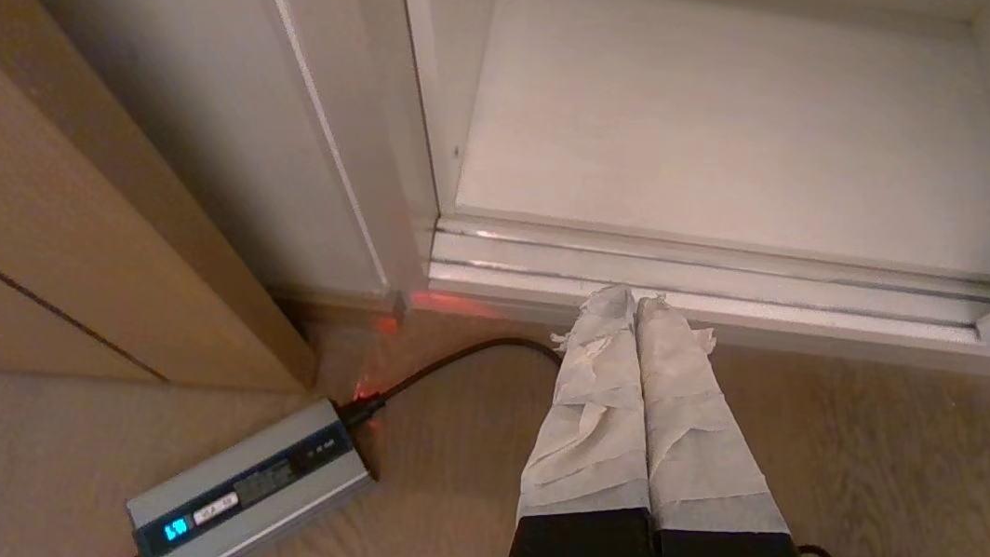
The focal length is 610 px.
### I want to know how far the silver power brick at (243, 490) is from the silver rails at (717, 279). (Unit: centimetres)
57.1 centimetres

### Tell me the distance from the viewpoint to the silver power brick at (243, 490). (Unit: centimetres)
60.5 centimetres

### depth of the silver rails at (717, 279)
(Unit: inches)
29.2 inches

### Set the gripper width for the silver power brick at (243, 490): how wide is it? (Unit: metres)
0.100 metres

